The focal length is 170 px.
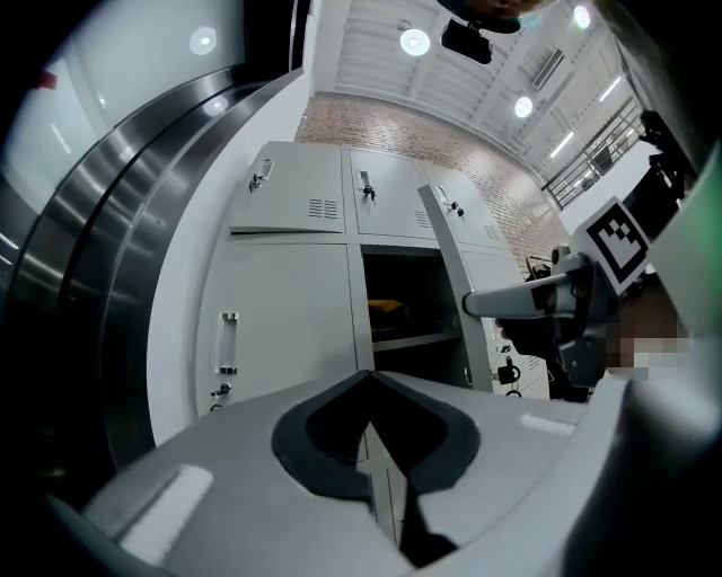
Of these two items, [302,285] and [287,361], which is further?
[302,285]

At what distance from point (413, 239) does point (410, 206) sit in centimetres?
12.6

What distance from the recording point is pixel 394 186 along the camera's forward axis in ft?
1.61

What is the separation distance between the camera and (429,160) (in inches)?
59.61

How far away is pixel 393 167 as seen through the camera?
21.28 inches

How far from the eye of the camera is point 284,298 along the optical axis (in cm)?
29.5

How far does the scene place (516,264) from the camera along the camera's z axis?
0.49 meters

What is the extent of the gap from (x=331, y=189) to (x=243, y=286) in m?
0.33

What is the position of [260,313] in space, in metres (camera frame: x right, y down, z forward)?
(-0.183, 0.050, 0.274)

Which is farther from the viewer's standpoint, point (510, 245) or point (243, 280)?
point (510, 245)

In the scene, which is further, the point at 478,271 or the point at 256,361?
the point at 478,271

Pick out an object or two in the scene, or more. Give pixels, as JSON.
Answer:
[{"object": "grey shelf", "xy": [411, 340]}]

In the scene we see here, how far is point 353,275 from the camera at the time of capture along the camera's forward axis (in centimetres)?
34.2

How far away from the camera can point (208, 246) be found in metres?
0.30

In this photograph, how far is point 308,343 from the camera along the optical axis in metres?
0.27

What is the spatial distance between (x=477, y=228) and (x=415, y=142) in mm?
1949

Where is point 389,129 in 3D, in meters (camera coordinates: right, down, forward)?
(0.342, -2.012, 1.705)

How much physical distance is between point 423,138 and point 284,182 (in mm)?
2456
